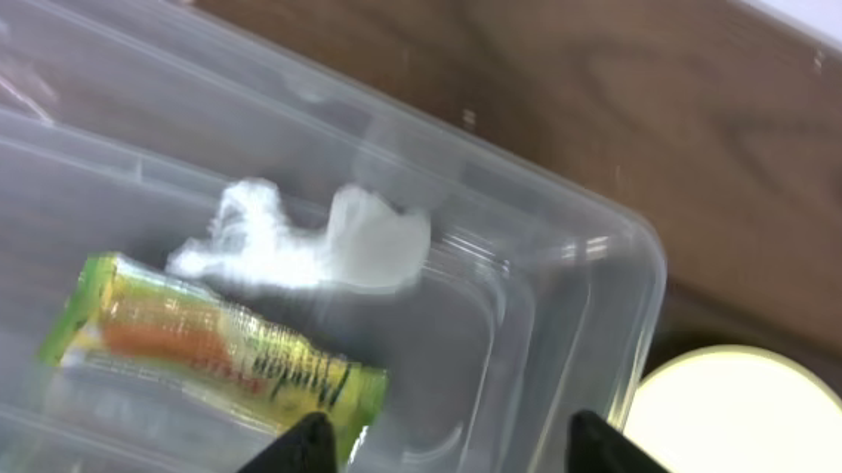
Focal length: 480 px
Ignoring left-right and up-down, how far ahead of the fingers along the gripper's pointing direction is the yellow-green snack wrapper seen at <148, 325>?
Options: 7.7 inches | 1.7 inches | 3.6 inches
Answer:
3.6 inches
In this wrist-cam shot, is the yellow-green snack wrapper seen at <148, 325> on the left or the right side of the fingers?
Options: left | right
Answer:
left
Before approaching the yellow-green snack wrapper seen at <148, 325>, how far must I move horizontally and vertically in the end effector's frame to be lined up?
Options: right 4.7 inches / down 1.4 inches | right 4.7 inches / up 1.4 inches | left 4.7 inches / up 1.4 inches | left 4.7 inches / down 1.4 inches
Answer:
left 4.7 inches / down 1.4 inches
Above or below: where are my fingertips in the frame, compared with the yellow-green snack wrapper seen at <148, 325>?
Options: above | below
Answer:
below
